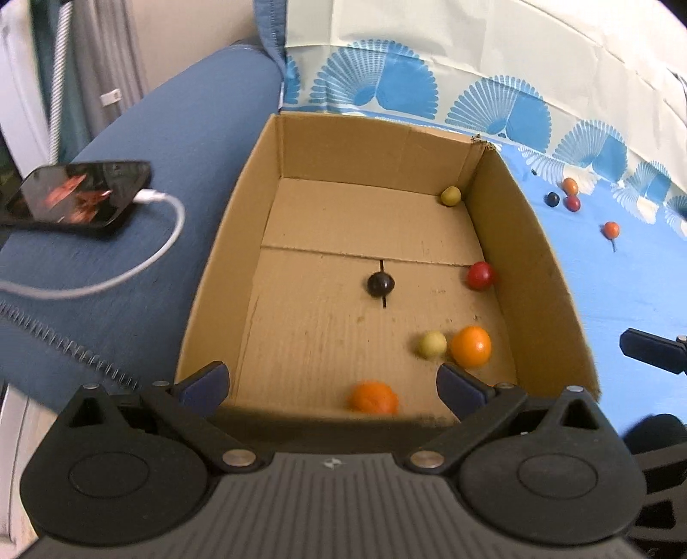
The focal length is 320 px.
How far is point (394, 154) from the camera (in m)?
0.38
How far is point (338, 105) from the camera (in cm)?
57.3
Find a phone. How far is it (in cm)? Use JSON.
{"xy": [89, 197], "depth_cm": 17.8}
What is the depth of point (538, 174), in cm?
54.5
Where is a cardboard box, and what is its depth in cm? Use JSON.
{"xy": [332, 198], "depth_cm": 40.0}
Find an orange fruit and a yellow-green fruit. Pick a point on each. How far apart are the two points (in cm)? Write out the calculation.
Orange fruit: at (471, 346), depth ≈ 25.4 cm
Yellow-green fruit: at (433, 344), depth ≈ 27.5 cm
Difference in the image plane ≈ 2.9 cm
Depth difference = 27.5 - 25.4 = 2.1 cm
Distance = sqrt(difference in the image plane^2 + depth difference^2) = sqrt(2.9^2 + 2.1^2) = 3.6 cm
